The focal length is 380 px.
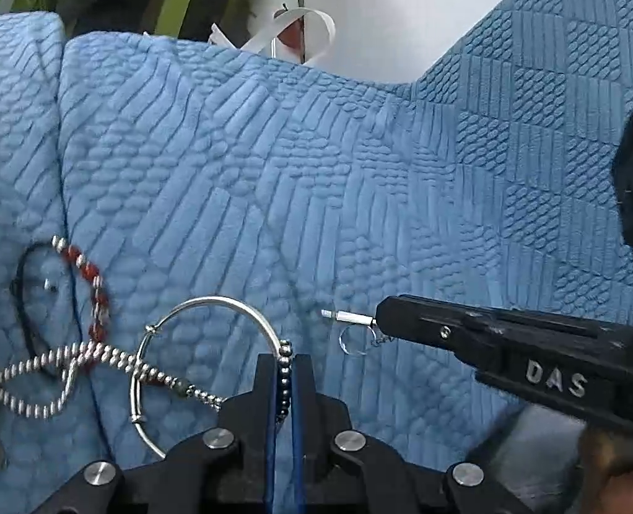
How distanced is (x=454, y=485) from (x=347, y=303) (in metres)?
0.15

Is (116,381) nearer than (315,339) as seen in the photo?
Yes

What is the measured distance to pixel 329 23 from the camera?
446 millimetres

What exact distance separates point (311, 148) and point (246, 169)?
0.223 ft

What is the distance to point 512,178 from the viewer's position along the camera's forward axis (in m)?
0.34

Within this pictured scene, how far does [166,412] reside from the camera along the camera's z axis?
5.27 inches

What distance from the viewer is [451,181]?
0.37 metres

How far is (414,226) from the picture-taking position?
0.958 feet

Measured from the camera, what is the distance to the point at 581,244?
297 millimetres

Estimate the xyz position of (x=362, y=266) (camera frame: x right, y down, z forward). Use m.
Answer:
(0.029, 0.006, 0.236)

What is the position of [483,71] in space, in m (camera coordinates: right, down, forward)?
(0.181, -0.196, 0.343)

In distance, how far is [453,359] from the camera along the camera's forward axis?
24.3 cm

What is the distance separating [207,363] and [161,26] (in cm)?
55.5

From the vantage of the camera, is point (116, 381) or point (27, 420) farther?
point (116, 381)

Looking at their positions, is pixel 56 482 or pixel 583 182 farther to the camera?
pixel 583 182

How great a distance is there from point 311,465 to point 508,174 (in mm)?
361

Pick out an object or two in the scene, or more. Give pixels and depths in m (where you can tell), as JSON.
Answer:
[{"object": "small earring", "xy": [352, 321], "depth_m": 0.206}, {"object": "bead chain", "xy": [139, 369]}, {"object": "blue blanket", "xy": [225, 182], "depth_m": 0.207}, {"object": "bangle", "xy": [219, 303]}]

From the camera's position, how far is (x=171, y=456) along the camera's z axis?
2.72 inches
